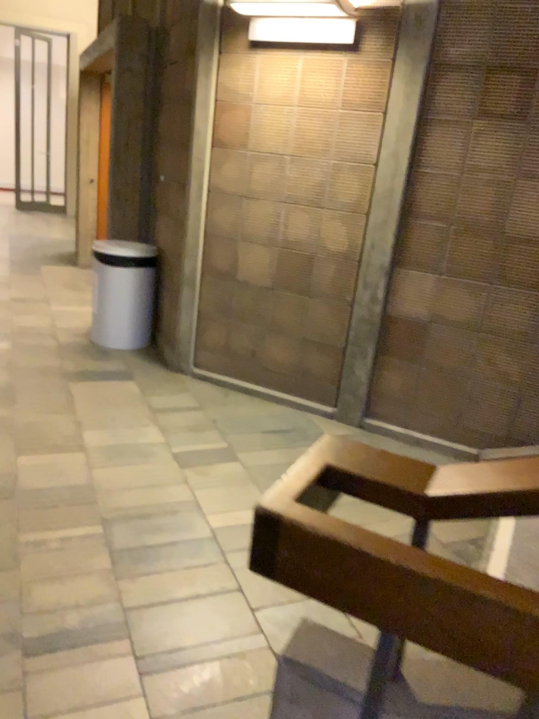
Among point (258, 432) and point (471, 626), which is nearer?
point (471, 626)

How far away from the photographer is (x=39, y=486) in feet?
8.36

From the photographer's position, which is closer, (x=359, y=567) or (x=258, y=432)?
(x=359, y=567)

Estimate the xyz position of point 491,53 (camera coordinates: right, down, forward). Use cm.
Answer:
(104, -139, 281)

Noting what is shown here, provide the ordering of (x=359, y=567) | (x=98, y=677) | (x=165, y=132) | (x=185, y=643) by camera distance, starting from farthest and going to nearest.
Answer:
(x=165, y=132) → (x=185, y=643) → (x=98, y=677) → (x=359, y=567)

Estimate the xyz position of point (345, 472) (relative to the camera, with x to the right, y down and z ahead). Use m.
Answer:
(0.13, 0.20, 1.01)

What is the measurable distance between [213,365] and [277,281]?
0.74 metres

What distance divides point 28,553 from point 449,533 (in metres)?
1.65

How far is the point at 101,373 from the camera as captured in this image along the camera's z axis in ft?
12.7

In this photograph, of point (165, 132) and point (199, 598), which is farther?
point (165, 132)

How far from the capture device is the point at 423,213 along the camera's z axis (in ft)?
10.2

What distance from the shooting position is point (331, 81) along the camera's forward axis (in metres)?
3.18

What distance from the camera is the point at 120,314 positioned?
14.1 ft

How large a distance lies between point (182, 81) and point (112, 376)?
1.99 meters

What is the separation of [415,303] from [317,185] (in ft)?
2.78

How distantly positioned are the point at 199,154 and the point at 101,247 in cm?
110

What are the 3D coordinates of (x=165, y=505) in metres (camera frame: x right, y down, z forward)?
(-0.43, 0.65, 2.53)

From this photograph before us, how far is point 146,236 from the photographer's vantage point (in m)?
4.74

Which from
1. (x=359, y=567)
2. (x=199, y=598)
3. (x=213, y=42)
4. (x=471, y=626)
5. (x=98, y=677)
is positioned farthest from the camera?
(x=213, y=42)

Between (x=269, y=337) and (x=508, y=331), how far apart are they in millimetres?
1367

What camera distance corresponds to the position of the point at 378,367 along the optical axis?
11.1ft

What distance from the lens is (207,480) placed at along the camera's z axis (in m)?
2.77

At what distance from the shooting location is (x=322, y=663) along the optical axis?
1.17 meters
